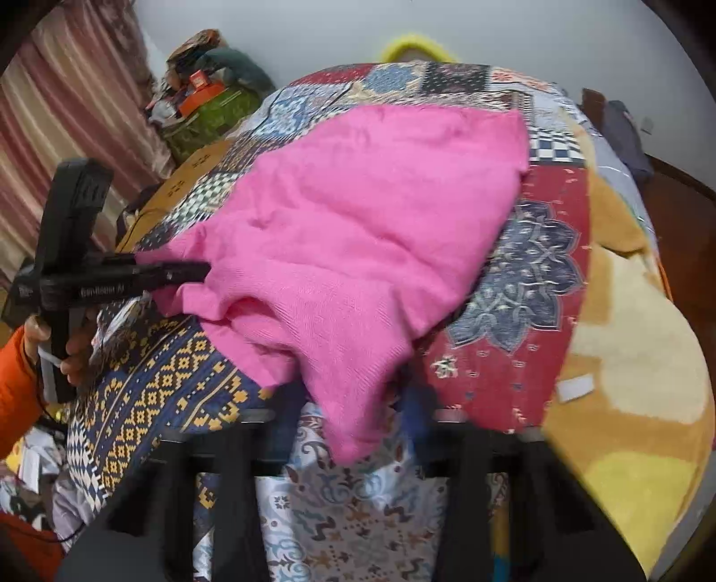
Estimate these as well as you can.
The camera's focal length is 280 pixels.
[request] Which object has the greater depth, the pink garment at (358, 251) or the green box at (206, 117)?
[reply] the green box
[request] Any idea how far the green box at (206, 117) is from the pink garment at (358, 251)?
[reply] 157.0 cm
[request] Guess how far the spot at (157, 348) is from the lens.
[reply] 17.2 cm
[request] Any idea how far the spot at (157, 348) is from the spot at (316, 180)?
[reply] 18.0 cm
[request] Quick one: how much further out is the spot at (179, 211) than the spot at (503, 121)?
[reply] 28.9 cm
[request] What depth would a depth sensor at the camera report for the spot at (174, 148)?
[reply] 139.9 cm
[request] Please compute the straight-line distance between the spot at (581, 340) and the spot at (179, 211).
[reply] 61.6 cm
[request] If I drew a straight line from the spot at (480, 125) to the spot at (174, 148), how long would it be?
[reply] 197.7 cm
